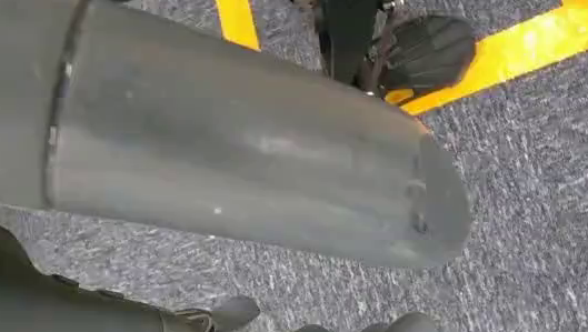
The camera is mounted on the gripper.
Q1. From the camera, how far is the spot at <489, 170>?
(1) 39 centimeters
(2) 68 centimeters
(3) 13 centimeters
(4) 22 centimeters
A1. (2) 68 centimeters

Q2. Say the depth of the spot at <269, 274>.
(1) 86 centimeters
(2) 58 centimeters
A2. (1) 86 centimeters

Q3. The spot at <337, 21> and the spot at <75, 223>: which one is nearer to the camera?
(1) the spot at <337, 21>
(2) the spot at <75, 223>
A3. (1) the spot at <337, 21>

